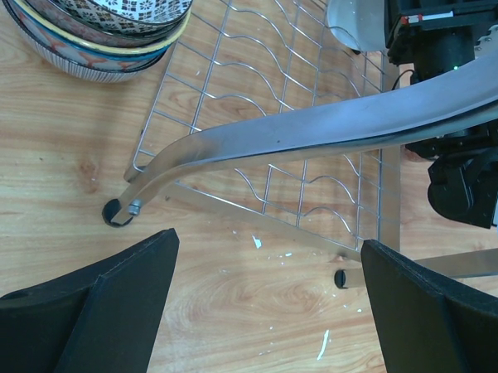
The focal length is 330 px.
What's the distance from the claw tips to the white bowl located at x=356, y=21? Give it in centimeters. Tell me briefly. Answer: About 39.4 cm from the white bowl located at x=356, y=21.
